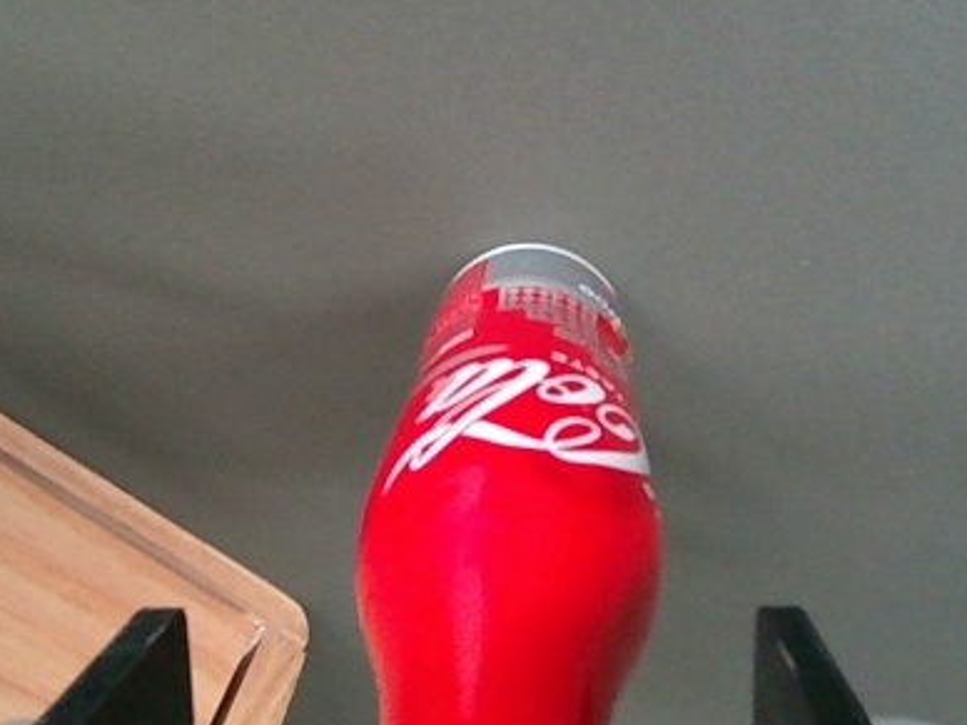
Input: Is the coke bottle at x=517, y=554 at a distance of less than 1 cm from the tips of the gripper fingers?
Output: no
